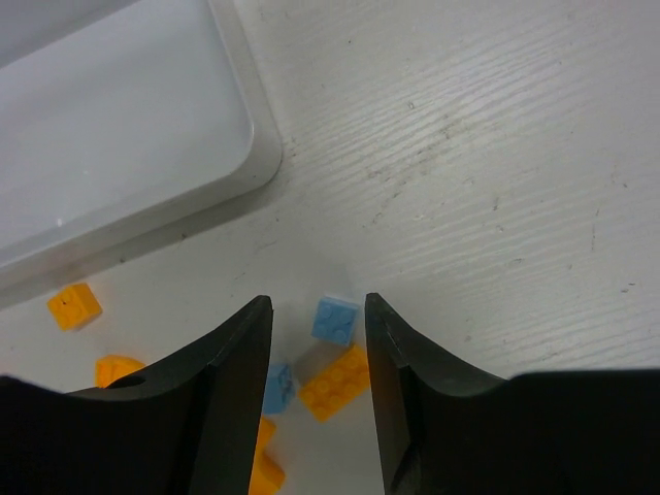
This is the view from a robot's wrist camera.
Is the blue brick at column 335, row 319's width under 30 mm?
Yes.

